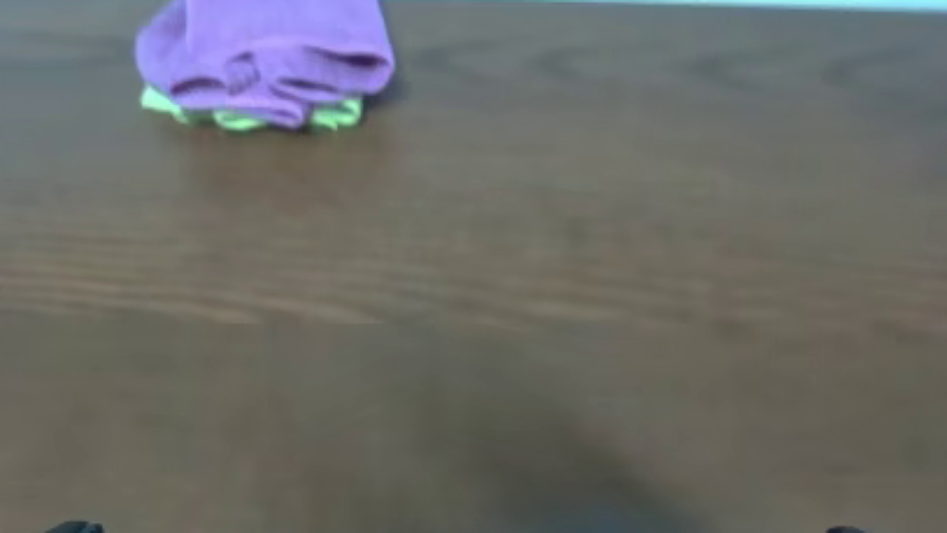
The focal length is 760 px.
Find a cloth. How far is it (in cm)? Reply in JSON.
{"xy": [266, 43], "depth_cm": 44.5}
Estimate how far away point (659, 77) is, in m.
0.53
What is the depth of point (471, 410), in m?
0.34
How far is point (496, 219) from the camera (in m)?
0.42
